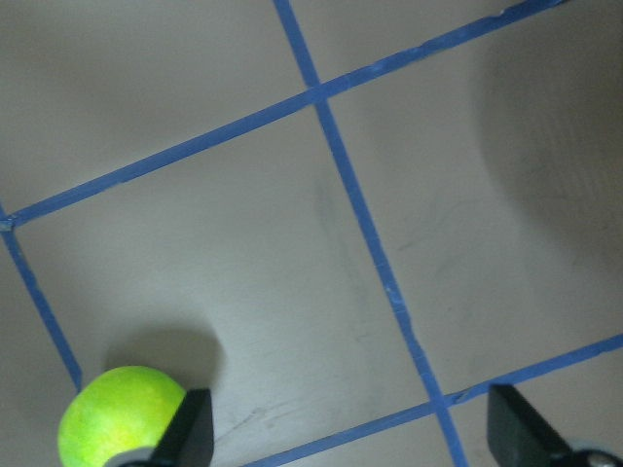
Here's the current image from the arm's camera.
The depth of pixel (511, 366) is 32 centimeters.
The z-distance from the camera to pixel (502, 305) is 32 centimeters.
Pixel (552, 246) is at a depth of 31 centimeters.
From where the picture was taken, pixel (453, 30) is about 29 centimeters away.
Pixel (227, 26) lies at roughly 30 centimeters from the camera.
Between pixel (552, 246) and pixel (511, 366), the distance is 9 centimeters.
